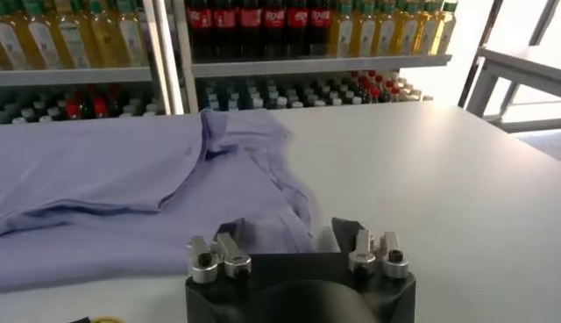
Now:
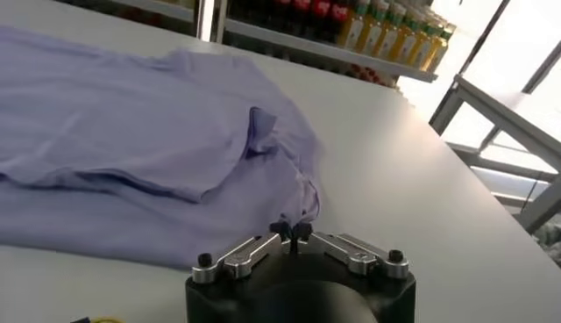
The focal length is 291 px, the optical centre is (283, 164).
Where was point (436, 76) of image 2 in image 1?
[449, 56]
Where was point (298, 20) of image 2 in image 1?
[275, 41]
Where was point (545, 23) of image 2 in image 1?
out of view
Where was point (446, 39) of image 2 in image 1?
[451, 12]
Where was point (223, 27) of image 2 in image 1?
[192, 77]
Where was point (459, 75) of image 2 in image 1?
[483, 48]
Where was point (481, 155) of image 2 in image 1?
[503, 120]
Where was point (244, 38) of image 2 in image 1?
[219, 78]
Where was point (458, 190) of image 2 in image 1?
out of view
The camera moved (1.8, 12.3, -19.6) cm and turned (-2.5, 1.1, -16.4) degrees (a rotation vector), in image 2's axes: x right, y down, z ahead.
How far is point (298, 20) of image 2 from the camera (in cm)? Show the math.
Same point in image 1: (275, 41)
Lens distortion: small
Corrected for the turn = (275, 41) rotated by (2.5, -1.1, 16.4) degrees = (307, 28)
Parallax in x = 307 - 298 = 9 px, too small to triangulate
Estimated depth ≈ 106.3 cm
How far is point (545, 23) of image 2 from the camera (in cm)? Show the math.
Same point in image 1: out of view, so can't triangulate
Estimated depth ≈ 172.3 cm
